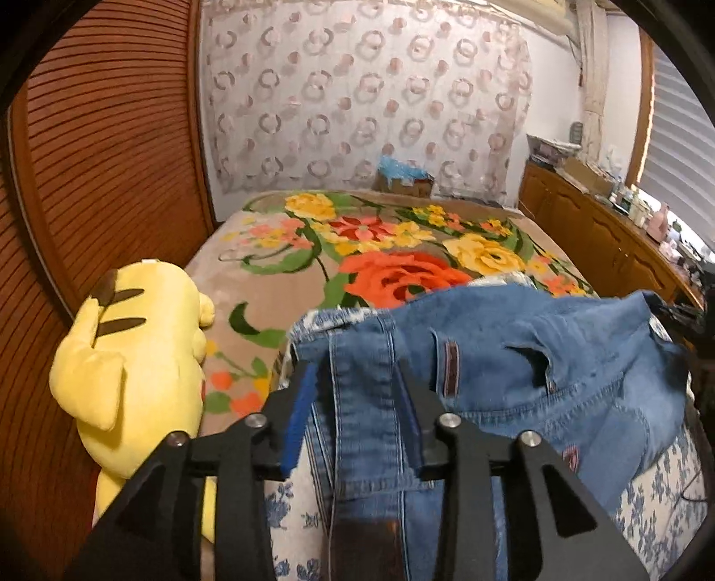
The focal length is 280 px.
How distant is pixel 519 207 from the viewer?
6.339 ft

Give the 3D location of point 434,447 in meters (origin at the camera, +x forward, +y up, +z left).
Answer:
(0.067, -0.043, -0.022)

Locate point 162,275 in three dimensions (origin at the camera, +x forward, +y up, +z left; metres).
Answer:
(0.405, 0.037, 0.346)

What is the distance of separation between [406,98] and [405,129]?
0.234m

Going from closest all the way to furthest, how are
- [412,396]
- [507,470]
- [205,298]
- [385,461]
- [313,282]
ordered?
[507,470] < [412,396] < [385,461] < [205,298] < [313,282]

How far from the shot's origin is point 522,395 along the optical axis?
184mm

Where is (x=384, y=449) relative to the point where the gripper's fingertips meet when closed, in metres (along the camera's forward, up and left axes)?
(0.030, -0.066, -0.020)

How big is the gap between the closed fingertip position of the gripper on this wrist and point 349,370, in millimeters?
58

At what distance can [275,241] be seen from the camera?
0.839m

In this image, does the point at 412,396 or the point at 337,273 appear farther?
the point at 337,273

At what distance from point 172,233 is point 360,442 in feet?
2.742

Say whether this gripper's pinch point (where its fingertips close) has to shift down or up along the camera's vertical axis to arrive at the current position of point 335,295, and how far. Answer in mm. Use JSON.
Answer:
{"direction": "up", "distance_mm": 39}

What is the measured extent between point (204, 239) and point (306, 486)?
1.019m

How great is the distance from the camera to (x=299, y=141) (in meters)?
1.606

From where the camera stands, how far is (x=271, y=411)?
3.19 inches

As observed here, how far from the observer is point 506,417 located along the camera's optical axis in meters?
0.175

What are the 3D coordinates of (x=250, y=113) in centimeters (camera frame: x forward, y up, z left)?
(143.5, 121.6, 69.3)

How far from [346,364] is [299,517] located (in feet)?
0.378

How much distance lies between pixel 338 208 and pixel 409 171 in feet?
2.863

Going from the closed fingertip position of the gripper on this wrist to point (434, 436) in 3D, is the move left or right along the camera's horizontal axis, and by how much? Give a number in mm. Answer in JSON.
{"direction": "right", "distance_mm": 23}

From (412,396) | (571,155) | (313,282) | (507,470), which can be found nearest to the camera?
(507,470)

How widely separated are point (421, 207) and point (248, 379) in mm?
1042

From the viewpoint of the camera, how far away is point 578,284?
82.5 centimetres

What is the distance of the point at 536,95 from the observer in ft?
4.342

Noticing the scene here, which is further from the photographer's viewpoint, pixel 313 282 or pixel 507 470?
pixel 313 282

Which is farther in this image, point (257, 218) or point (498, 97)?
point (498, 97)

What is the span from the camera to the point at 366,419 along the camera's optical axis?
0.173m
